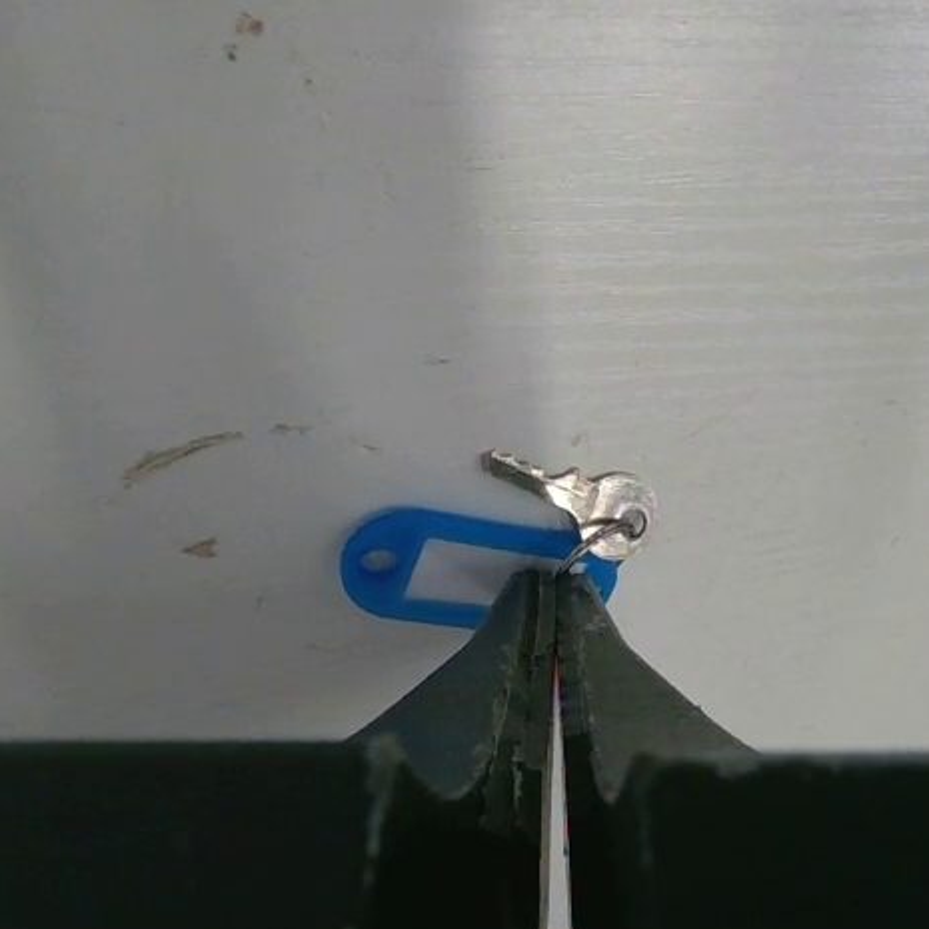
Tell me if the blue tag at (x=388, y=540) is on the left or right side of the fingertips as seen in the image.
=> Left
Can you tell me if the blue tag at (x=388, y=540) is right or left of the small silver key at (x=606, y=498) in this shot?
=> Left
